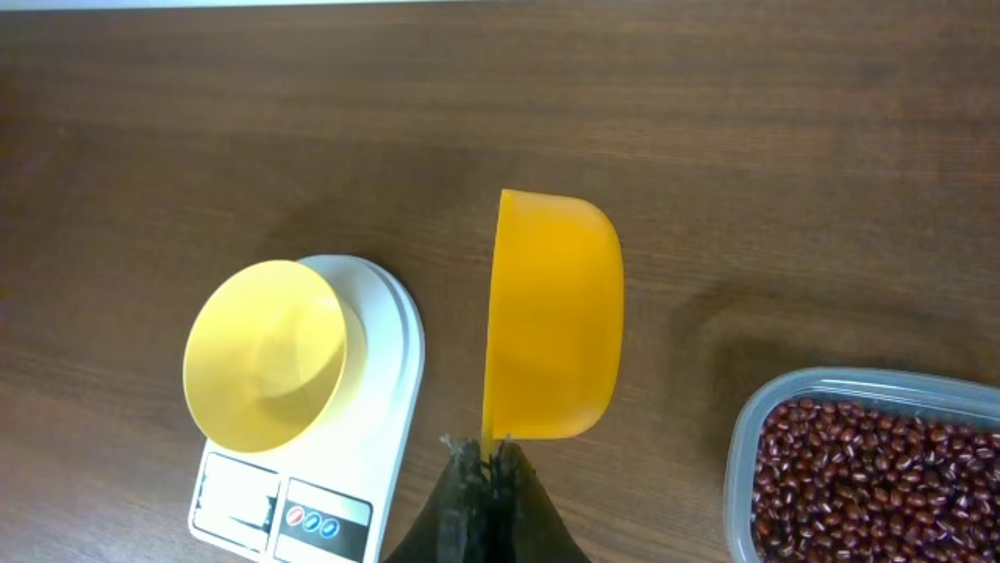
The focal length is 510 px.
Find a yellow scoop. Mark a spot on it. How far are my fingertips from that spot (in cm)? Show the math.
Where the fingertips would meet: at (494, 467), depth ~ 9.5 cm
Yellow scoop: at (549, 313), depth ~ 10.2 cm
Forward = object depth - fingertip depth = 10.2 - 9.5 = 0.7 cm
Right of the fingertips ~ 1.1 cm
Down from the fingertips ~ -2.8 cm
Distance = sqrt(forward**2 + right**2 + down**2) = sqrt(0.7**2 + 1.1**2 + (-2.8)**2) = 3.1 cm
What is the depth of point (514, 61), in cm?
42.9
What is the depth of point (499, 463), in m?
0.083
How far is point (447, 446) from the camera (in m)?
0.349
